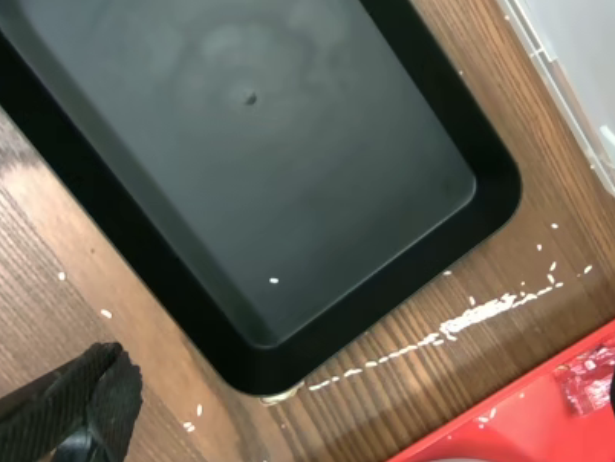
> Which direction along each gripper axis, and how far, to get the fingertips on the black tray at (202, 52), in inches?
left by 3.8, up by 0.9, forward by 8.3
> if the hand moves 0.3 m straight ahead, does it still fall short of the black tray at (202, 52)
no
